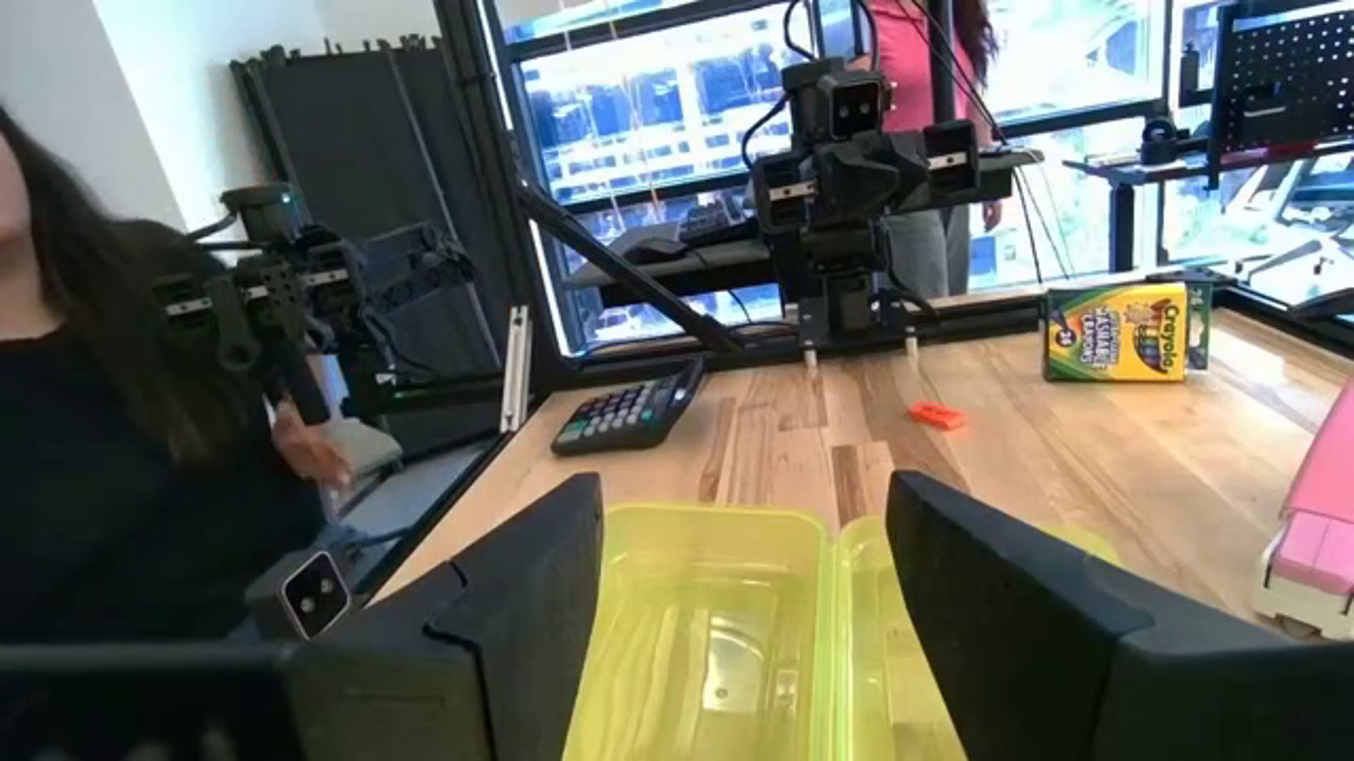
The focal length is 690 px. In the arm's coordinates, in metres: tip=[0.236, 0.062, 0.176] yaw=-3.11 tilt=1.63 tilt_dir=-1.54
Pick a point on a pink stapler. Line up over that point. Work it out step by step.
Pink stapler: at (1304, 590)
Where the gripper would land: below the picture
Offset right in the picture ~ 0.229 m
Offset up in the picture ~ 0.156 m
Picture right, in the arm's axes = (cos(yaw), sin(yaw)) = (cos(-3.11), sin(-3.11)) = (-1.000, -0.032)
Picture up, in the arm's axes = (-sin(yaw), cos(yaw)) = (0.032, -1.000)
Move = offset right * picture right + offset up * picture up = 0.229 * (-1.000, -0.032) + 0.156 * (0.032, -1.000) = (-0.224, -0.163) m
Goal = tip + move = (0.236, 0.062) + (-0.224, -0.163) = (0.012, -0.101) m
Distance to move = sqrt((-0.224)**2 + (-0.163)**2) = 0.277 m
Already lined up (within 0.02 m)? 0.277 >= 0.02, so no
